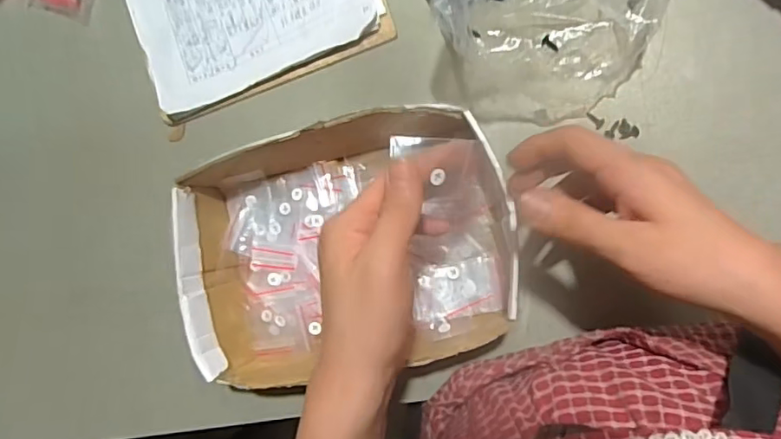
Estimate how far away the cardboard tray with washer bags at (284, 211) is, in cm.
43.1
